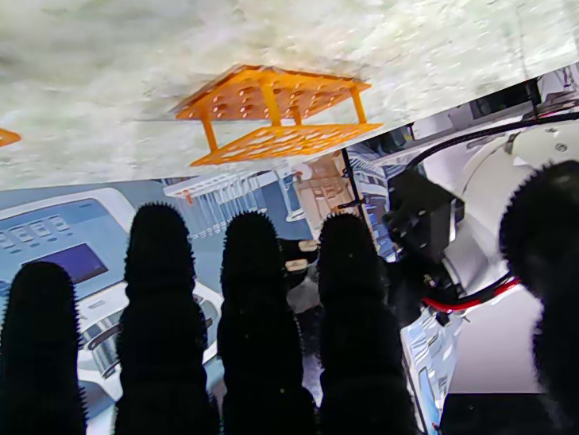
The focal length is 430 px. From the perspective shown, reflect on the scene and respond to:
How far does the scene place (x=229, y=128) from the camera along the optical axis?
20.59 inches

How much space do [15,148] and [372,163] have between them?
1.75 m

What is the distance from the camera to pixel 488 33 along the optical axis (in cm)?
46.1

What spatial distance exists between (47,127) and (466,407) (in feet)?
15.09

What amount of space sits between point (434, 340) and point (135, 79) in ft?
7.60

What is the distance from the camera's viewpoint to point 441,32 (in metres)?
0.42

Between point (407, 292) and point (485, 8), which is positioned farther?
point (485, 8)

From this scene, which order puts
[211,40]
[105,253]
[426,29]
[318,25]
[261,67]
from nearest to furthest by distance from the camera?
[211,40]
[318,25]
[261,67]
[426,29]
[105,253]

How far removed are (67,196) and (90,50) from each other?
0.57 metres

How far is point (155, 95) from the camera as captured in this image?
35.6cm

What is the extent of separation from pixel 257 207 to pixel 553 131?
41.25 inches

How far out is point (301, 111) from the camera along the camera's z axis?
527 mm

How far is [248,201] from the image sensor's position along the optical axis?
1.29 meters

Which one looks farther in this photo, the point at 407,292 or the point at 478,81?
the point at 478,81

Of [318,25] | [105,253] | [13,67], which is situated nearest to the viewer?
[13,67]

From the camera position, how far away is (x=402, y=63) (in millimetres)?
480

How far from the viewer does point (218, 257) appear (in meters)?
1.09

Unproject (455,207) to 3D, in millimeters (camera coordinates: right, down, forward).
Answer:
(90, -5, 246)

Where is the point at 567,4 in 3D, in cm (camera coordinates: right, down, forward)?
(26.5, -20.3, 44.6)

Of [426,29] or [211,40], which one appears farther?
[426,29]

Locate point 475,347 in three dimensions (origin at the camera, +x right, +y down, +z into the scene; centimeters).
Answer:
(163.9, 115.4, 389.0)

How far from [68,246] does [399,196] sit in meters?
0.64

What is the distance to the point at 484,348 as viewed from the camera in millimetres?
3871
